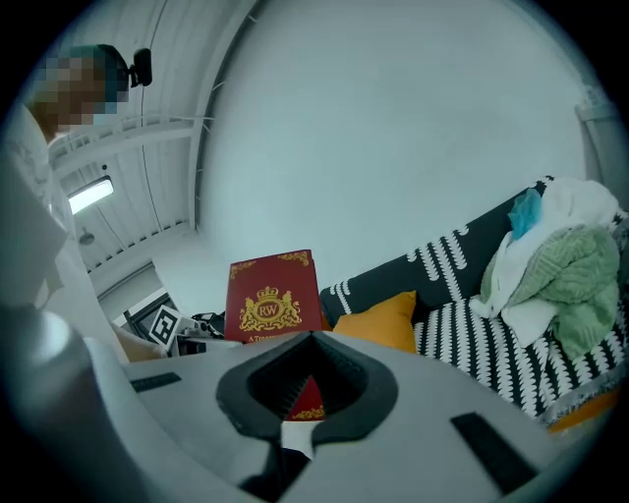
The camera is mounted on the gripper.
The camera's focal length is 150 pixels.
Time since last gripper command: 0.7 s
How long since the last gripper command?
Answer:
The last gripper command was 0.7 s ago.
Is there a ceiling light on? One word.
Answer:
Yes
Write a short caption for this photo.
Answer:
A gripper's view of a room with a patterned sofa, a cushion and a pile of fabric.
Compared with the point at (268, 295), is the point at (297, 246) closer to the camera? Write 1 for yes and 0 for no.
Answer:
0
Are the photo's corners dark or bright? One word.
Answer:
Dark
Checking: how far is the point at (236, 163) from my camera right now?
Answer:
~42.6 inches
